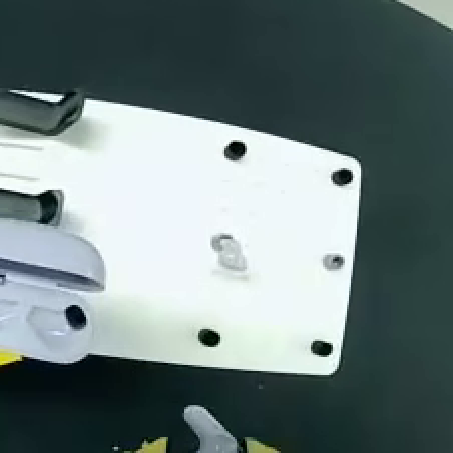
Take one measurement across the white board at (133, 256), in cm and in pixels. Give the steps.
Real size ≈ 15.8 cm
Edges: (121, 355), (153, 111)
Size in pixels = sqrt((153 - 121)^2 + (355 - 111)^2) = 246 px
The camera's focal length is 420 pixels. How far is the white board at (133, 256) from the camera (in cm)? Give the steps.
Distance from the camera = focal length * real size / size in pixels = 420 * 15.8 / 246 = 27.0 cm
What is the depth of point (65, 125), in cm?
21.9
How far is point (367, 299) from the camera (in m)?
0.304
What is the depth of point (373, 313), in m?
0.306
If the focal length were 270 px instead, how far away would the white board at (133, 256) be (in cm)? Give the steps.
Distance from the camera = focal length * real size / size in pixels = 270 * 15.8 / 246 = 17.3 cm
